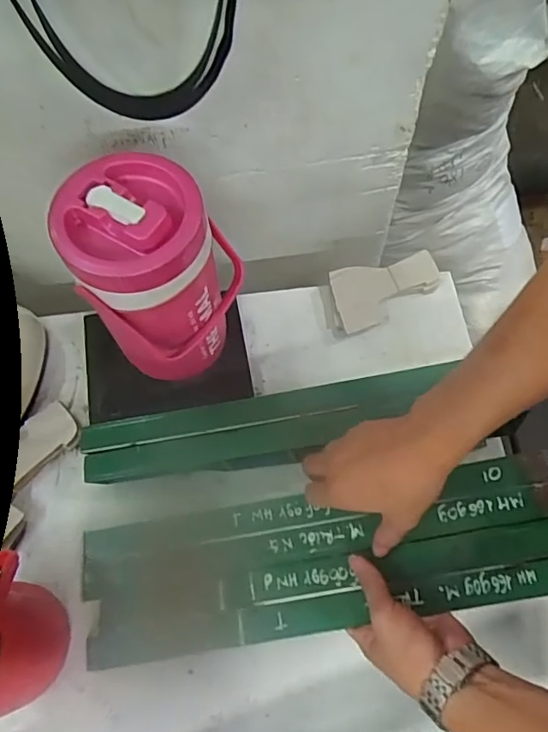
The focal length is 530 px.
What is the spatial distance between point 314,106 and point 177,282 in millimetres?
316

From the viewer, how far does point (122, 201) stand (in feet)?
1.521

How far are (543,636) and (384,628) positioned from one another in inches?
9.20

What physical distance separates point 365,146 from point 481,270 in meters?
0.678

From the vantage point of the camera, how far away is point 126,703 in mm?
551

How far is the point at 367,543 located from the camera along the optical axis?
0.515m

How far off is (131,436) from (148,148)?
0.349m

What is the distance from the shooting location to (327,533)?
1.715 ft

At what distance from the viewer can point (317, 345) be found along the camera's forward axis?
0.702 m

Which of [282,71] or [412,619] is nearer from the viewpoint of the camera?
[412,619]

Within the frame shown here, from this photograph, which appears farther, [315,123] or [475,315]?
[475,315]

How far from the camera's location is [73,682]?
557 mm

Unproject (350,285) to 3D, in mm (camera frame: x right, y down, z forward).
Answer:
(102, -106, 705)

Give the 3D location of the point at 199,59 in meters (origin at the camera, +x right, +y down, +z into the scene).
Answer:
(-0.076, -0.312, 0.543)

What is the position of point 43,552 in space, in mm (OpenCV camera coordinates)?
(-261, 210, 601)

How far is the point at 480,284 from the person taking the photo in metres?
1.278

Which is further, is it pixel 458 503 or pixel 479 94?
pixel 479 94

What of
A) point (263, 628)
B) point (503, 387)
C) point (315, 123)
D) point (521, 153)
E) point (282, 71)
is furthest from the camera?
point (521, 153)

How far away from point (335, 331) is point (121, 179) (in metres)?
0.332

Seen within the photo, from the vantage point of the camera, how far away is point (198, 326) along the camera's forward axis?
0.561 meters

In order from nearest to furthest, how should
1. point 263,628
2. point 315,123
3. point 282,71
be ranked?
point 263,628, point 282,71, point 315,123

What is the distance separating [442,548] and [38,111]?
62.4 cm

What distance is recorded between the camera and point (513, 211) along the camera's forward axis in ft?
4.142
